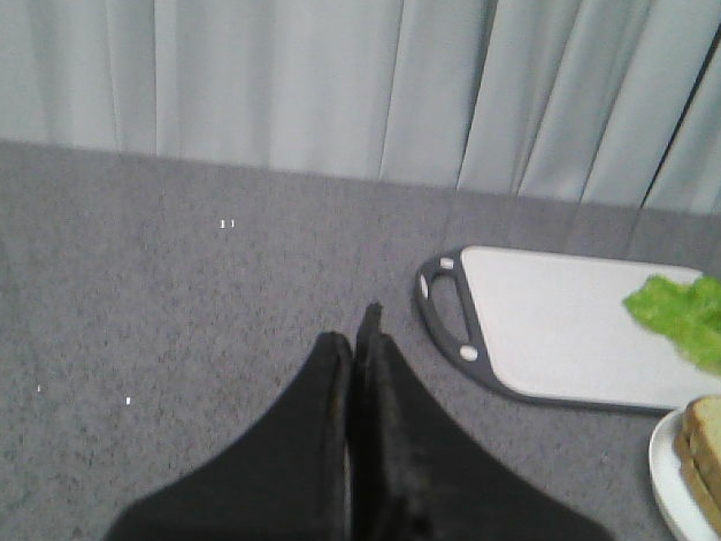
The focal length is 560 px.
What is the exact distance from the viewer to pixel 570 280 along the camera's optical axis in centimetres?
62.1

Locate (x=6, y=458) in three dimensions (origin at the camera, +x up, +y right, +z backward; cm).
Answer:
(-12.0, -22.7, -36.9)

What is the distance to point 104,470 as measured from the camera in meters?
0.371

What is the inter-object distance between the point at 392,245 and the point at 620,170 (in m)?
0.383

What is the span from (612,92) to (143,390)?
683mm

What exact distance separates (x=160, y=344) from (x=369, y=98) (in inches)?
17.01

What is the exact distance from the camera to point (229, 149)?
0.782 m

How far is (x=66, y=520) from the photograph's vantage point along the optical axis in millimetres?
341

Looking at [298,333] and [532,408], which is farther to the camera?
[298,333]

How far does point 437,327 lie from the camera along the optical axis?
20.12 inches

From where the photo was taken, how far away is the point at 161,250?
0.586 m

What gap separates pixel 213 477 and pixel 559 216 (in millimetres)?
769

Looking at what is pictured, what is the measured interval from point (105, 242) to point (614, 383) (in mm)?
507

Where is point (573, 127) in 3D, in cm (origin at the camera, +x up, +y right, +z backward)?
(19.7, 29.2, -77.1)

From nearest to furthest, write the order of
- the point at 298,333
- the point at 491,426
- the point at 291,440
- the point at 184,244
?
1. the point at 291,440
2. the point at 491,426
3. the point at 298,333
4. the point at 184,244

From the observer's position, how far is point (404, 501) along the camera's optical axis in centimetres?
6.6

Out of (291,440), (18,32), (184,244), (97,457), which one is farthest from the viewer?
(18,32)

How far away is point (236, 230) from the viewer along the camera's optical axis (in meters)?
0.637

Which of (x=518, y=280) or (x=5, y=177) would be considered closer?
(x=518, y=280)

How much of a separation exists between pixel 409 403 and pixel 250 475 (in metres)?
0.031

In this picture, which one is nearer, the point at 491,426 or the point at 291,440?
the point at 291,440

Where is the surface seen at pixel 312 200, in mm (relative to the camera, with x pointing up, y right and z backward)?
(90, -62, -725)

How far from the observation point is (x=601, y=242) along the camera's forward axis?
0.722 meters
